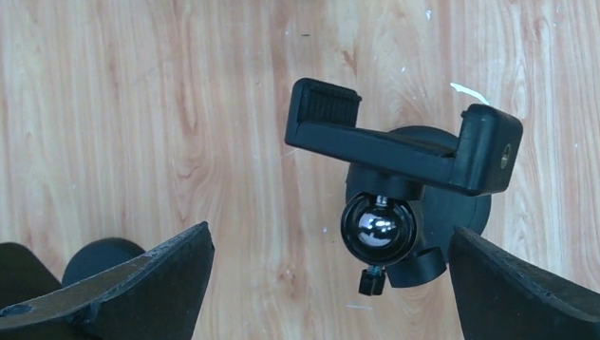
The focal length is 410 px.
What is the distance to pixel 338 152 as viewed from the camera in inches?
5.25

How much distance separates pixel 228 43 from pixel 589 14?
292 millimetres

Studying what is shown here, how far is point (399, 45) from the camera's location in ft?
1.085

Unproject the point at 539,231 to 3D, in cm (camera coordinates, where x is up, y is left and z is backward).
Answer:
(-4.6, -18.2, -29.5)

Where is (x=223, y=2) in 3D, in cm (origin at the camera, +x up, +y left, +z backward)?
(15.1, 6.8, -38.3)

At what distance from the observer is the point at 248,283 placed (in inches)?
14.71

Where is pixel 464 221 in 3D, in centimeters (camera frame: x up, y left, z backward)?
(-3.9, -12.4, -29.7)

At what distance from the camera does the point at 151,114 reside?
40.8 centimetres

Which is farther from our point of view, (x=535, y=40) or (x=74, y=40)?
(x=74, y=40)

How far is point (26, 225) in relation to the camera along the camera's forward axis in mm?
459

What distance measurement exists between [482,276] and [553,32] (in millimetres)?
264

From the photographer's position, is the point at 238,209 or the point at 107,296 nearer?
the point at 107,296

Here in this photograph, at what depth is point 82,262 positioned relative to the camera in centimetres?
41.6

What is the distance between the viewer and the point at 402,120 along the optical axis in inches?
12.98

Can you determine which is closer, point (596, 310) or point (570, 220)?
point (596, 310)

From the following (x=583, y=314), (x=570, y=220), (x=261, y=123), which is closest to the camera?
(x=583, y=314)

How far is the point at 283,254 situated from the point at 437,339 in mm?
147

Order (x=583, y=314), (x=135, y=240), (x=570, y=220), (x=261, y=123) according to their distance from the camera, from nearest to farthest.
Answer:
(x=583, y=314) → (x=570, y=220) → (x=261, y=123) → (x=135, y=240)

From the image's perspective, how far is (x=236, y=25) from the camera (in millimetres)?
379

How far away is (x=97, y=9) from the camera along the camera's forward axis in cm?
42.9

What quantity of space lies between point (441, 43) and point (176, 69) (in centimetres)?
24.2

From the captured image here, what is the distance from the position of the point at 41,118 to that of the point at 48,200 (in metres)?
0.087

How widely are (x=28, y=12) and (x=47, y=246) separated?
0.247 meters
